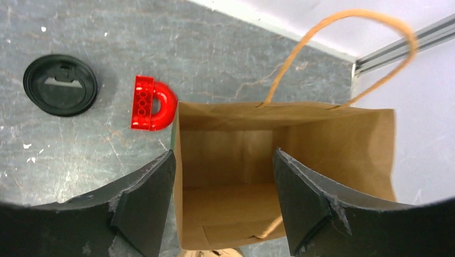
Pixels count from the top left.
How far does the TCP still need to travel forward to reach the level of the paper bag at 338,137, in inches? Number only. 3.7
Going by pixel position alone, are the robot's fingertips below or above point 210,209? above
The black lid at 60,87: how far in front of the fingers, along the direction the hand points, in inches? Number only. 7.7
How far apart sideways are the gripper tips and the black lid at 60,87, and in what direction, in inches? left 10.0
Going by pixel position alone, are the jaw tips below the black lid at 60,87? yes
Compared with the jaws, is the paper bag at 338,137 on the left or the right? right
